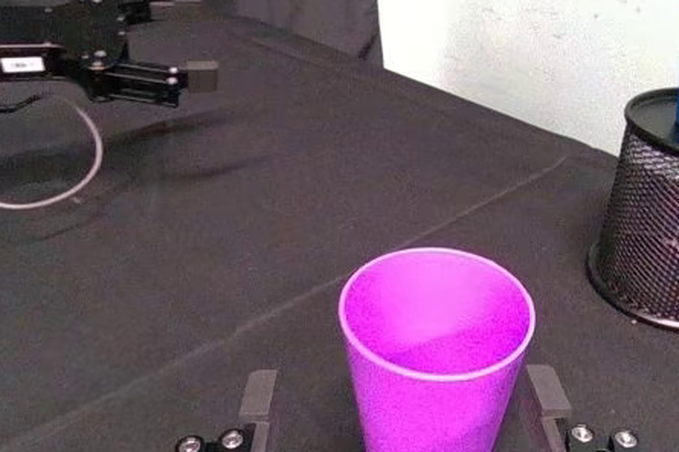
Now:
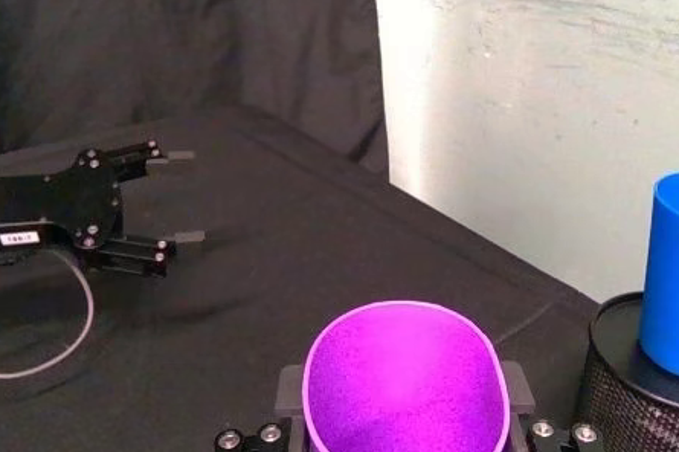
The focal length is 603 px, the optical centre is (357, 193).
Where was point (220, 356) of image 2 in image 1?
[233, 203]
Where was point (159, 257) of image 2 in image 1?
[171, 81]
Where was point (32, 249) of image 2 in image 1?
[36, 80]
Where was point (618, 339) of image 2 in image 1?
[656, 122]
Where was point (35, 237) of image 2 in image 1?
[39, 64]
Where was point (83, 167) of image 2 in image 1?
[85, 2]
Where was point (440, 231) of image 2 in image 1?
[448, 105]
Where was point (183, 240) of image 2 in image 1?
[196, 68]
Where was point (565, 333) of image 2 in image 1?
[583, 178]
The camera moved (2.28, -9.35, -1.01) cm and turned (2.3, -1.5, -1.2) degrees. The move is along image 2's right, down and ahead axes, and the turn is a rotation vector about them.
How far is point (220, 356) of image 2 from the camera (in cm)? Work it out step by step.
Match in image 1: (233, 203)
Lens distortion: small
Without the rotation = (233, 203) rotated by (-2.3, 1.5, 1.2) degrees = (249, 225)
Parallax in y = 225 − 356 = -131 px
Pixels from centre = 225 − 193 = 32 px
Depth = (focal length × move down − pixels from centre × move ahead) / parallax = (603 × (-9.35) − 32 × (-1.01)) / (-131) = (-5638.05 − (-32.32)) / (-131) = -5605.73 / (-131) = 42.8 cm
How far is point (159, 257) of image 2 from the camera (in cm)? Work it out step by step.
Match in image 1: (171, 81)
Lens distortion: small
Without the rotation = (171, 81) rotated by (-2.3, 1.5, 1.2) degrees = (191, 103)
Parallax in y = 103 − 257 = -154 px
Pixels from centre = 103 − 193 = -90 px
Depth = (focal length × move down − pixels from centre × move ahead) / parallax = (603 × (-9.35) − (-90) × (-1.01)) / (-154) = (-5638.05 − 90.9) / (-154) = -5728.95 / (-154) = 37.2 cm
